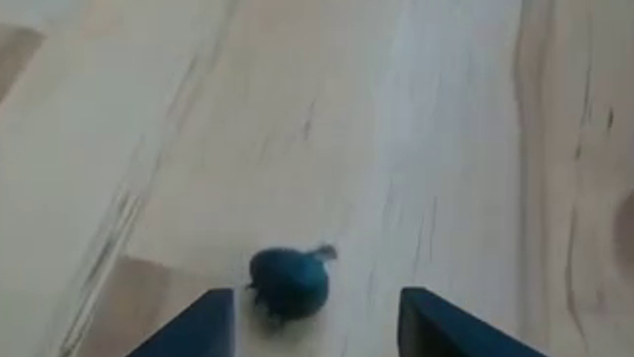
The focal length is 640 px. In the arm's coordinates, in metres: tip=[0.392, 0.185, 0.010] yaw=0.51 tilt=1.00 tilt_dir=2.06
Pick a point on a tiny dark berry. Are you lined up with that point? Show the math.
Tiny dark berry: pixel (289, 283)
Where the gripper would land, going straight down: (318, 352)
Gap right in the picture ≈ -0.006 m
Gap up in the picture ≈ 0.010 m
Picture right, in the arm's axes = (cos(yaw), sin(yaw)) = (cos(0.51), sin(0.51)) = (0.873, 0.488)
Picture up, in the arm's axes = (-sin(yaw), cos(yaw)) = (-0.488, 0.873)
Move = gap right · picture right + gap up · picture up = -0.006 · (0.873, 0.488) + 0.010 · (-0.488, 0.873) = (-0.010, 0.006) m
Goal = tip + move = (0.392, 0.185) + (-0.010, 0.006) = (0.382, 0.191) m
Distance to move = √((-0.010)² + 0.006²) = 0.012 m
Lined up (within 0.02 m)? 0.012 < 0.02, so yes
